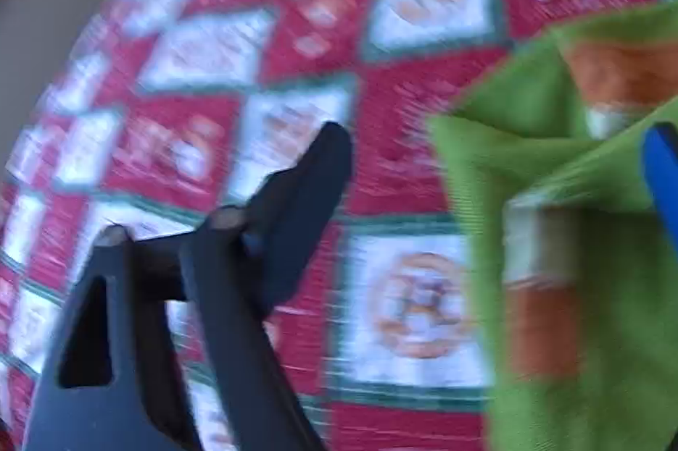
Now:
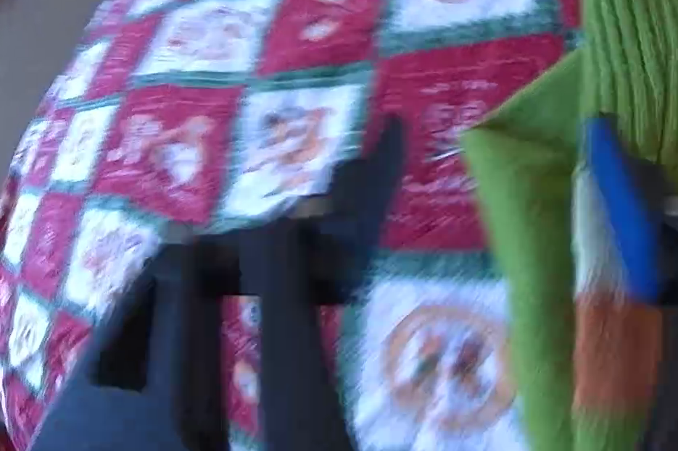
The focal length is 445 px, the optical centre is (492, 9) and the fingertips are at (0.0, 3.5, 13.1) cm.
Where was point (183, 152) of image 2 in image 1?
[189, 150]
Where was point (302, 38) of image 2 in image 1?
[295, 53]
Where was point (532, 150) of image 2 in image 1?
[482, 131]
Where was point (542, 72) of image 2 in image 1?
[492, 74]
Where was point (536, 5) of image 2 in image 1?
[490, 25]
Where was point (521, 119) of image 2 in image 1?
[477, 108]
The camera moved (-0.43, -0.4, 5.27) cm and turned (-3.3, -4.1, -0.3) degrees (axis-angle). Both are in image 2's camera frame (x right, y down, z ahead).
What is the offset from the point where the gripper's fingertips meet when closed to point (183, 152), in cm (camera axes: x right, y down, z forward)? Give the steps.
Same point in image 1: (189, 150)
Lens distortion: large, but it has little effect on this depth
Corrected for the turn = (189, 150) rotated by (3.3, 4.1, 0.3) degrees = (237, 115)
Disparity in x = 237 - 183 = 54 px
Pixels from centre = 237 - 492 = -255 px
Depth = (focal length · move right - pixels from centre · move ahead) / disparity = (445 · (-0.43) - (-255) · 5.27) / 54 = (-191.35 - (-1343.85)) / 54 = 1152.5 / 54 = 21.3 cm
Right of the camera ≈ -18.9 cm
Down from the camera ≈ 8.7 cm
Offset = (right, down, depth) - fingertips = (-18.9, 8.7, 21.3) - (0.0, 3.5, 13.1) = (-18.9, 5.2, 8.2) cm
Between the fingers? no
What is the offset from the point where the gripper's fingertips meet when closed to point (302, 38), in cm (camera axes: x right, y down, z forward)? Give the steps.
Same point in image 1: (295, 53)
Lens distortion: too large to triangulate
Depth ≈ 24.5 cm
Right of the camera ≈ -11.2 cm
Down from the camera ≈ 1.7 cm
Offset = (right, down, depth) - fingertips = (-11.2, 1.7, 24.5) - (0.0, 3.5, 13.1) = (-11.2, -1.8, 11.4) cm
Between the fingers? no
